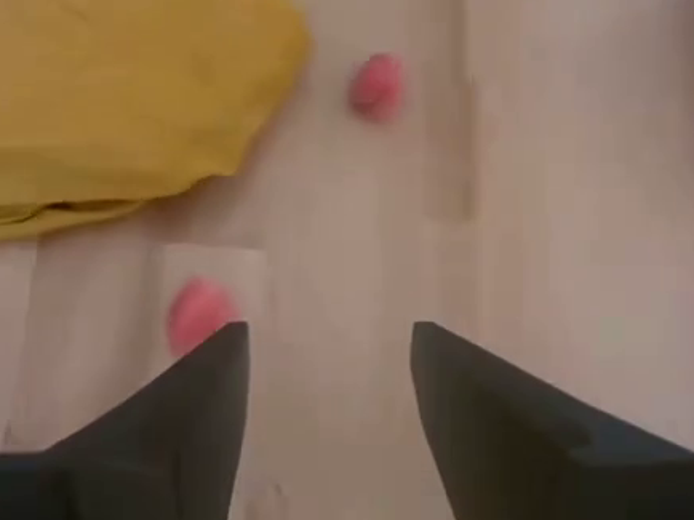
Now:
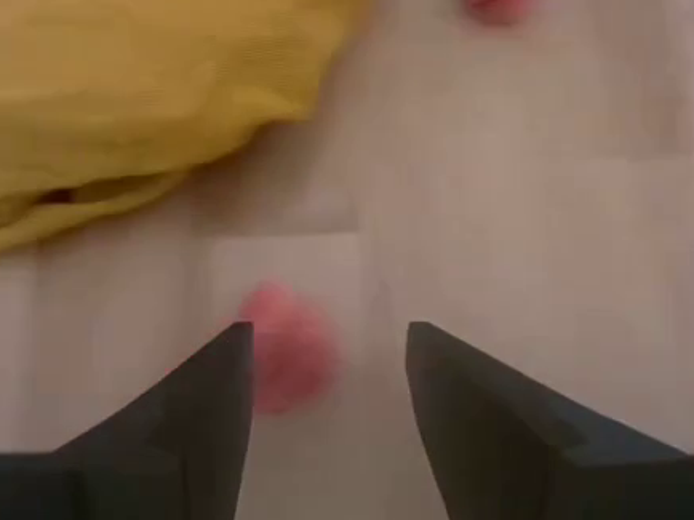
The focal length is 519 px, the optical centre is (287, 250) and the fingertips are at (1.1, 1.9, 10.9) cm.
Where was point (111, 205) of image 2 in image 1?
[95, 215]
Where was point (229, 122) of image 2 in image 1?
[186, 173]
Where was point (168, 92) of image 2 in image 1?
[148, 151]
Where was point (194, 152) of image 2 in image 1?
[161, 189]
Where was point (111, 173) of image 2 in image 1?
[104, 196]
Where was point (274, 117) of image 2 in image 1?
[214, 172]
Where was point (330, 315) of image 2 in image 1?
[240, 302]
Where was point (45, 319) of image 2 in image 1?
[42, 287]
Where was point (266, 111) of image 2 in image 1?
[209, 168]
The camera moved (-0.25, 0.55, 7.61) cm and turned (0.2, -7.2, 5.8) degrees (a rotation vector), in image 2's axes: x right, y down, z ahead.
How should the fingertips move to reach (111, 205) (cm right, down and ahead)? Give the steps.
Match in image 1: (95, 215)
Lens distortion: small
Without the rotation = (95, 215) rotated by (-0.2, 7.2, -5.8) degrees = (164, 234)
Shift in x = 164 - 111 = 53 px
Pixels from centre = 164 - 287 = -123 px
Depth = (focal length * move right - pixels from centre * move ahead) / shift = (519 * (-0.25) - (-123) * 7.61) / 53 = (-129.75 - (-936.03)) / 53 = 806.28 / 53 = 15.2 cm
Right of the camera = (x - centre x) * depth / focal length = (111 - 287) * 15.2 / 519 = -5.2 cm
Down from the camera = (y - centre y) * depth / focal length = (205 - 250) * 15.2 / 519 = -1.3 cm
Offset = (right, down, depth) - fingertips = (-5.2, -1.3, 15.2) - (1.1, 1.9, 10.9) = (-6.3, -3.2, 4.3) cm
Would closing now pinch that exact spot? no
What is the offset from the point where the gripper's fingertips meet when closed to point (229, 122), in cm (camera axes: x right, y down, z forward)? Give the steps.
Match in image 1: (186, 173)
Lens distortion: small
Without the rotation = (186, 173) rotated by (-0.2, 7.2, -5.8) degrees = (245, 183)
Shift in y = 183 - 122 = 61 px
Pixels from centre = 183 - 250 = -67 px
Depth = (focal length * move down - pixels from centre * move ahead) / shift = (519 * 0.55 - (-67) * 7.61) / 61 = (285.45 - (-509.87)) / 61 = 795.32 / 61 = 13.0 cm
Right of the camera = (x - centre x) * depth / focal length = (229 - 287) * 13.0 / 519 = -1.5 cm
Down from the camera = (y - centre y) * depth / focal length = (122 - 250) * 13.0 / 519 = -3.2 cm
Offset = (right, down, depth) - fingertips = (-1.5, -3.2, 13.0) - (1.1, 1.9, 10.9) = (-2.6, -5.1, 2.1) cm
Would closing now pinch that exact spot? no
